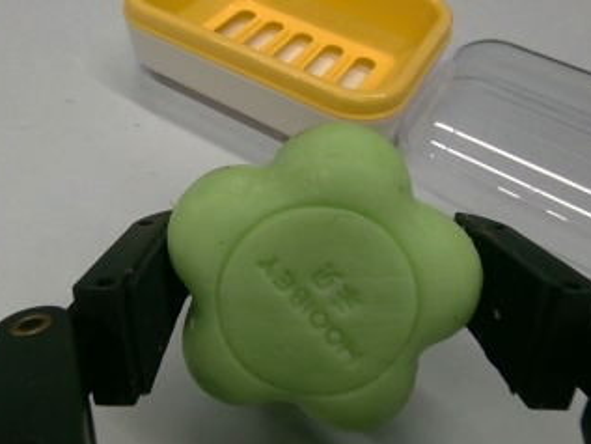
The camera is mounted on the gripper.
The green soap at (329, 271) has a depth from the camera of 6.8 cm.
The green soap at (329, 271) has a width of 5.1 cm.
